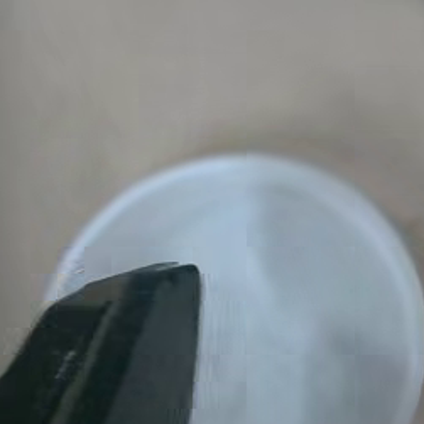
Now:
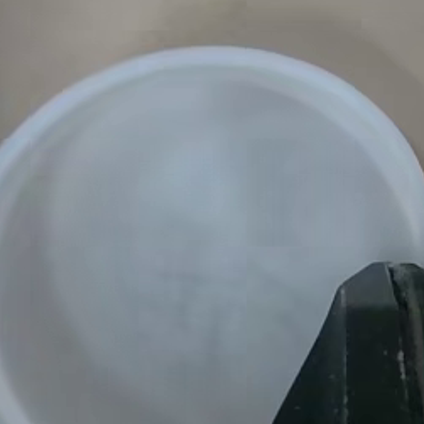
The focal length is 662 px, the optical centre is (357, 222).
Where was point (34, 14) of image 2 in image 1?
[85, 184]
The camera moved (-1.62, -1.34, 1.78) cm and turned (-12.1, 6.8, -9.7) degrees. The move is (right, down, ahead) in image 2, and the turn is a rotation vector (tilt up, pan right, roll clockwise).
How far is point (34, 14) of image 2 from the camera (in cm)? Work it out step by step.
Match in image 1: (85, 184)
Lens distortion: small
Without the rotation = (85, 184) rotated by (12.1, -6.8, 9.7) degrees = (-3, -25)
Shift in y = -25 - 14 = -39 px
Pixels from centre = -25 - 222 = -247 px
Depth = (focal length * move down - pixels from centre * move ahead) / shift = (662 * (-1.34) - (-247) * 1.78) / (-39) = (-887.08 - (-439.66)) / (-39) = -447.42 / (-39) = 11.5 cm
